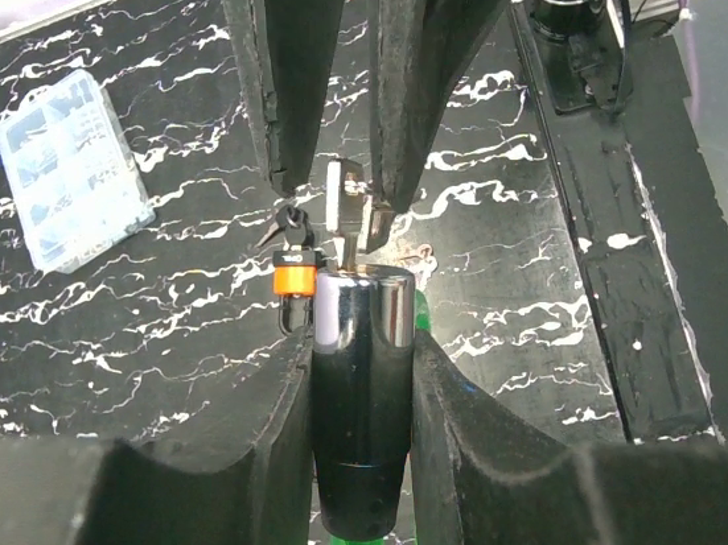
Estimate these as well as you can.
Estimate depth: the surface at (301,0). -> 11.0 centimeters
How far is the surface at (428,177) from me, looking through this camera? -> 55.2 centimeters
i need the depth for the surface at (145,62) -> 67.8 centimeters
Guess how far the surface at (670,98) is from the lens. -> 50.6 centimeters
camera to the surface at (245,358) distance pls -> 56.3 centimeters
